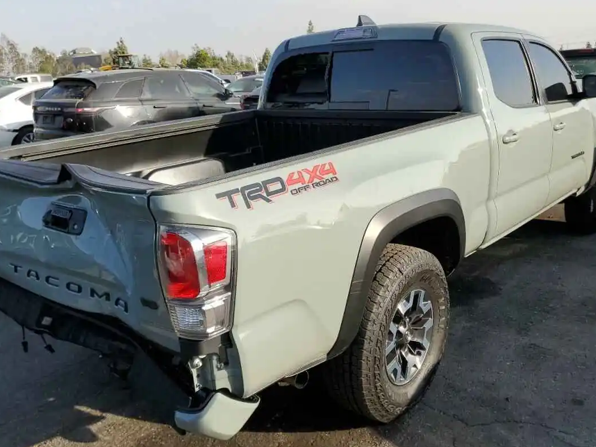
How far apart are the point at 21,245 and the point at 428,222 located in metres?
2.08

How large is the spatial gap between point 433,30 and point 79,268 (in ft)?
8.62

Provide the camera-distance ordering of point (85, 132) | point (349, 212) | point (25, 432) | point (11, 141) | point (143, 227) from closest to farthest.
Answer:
point (143, 227) → point (349, 212) → point (25, 432) → point (85, 132) → point (11, 141)

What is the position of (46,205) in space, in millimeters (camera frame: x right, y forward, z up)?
(-1068, 2432, 79)

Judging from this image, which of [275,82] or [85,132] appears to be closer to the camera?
[275,82]

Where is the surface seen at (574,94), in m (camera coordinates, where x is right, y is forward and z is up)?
(2.17, 4.61, 1.02)

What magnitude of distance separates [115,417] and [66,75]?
24.5ft

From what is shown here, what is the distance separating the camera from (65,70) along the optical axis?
4786 cm

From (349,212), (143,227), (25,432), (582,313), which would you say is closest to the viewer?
(143,227)

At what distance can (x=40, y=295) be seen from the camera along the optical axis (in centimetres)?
261

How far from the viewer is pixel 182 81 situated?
989 centimetres

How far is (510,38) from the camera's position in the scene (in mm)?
4106

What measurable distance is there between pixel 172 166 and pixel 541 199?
269cm

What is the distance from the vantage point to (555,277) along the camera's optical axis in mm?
4745

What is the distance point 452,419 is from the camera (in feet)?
9.77

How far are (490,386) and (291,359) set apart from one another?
1.53m

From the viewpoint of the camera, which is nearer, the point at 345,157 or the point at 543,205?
the point at 345,157

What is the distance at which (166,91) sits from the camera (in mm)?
9521

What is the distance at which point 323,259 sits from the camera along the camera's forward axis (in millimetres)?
2318

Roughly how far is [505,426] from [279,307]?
1504mm

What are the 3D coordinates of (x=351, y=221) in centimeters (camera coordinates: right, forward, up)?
(23, 244, 1)

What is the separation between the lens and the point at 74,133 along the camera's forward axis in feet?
28.1

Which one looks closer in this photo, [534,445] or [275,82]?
[534,445]
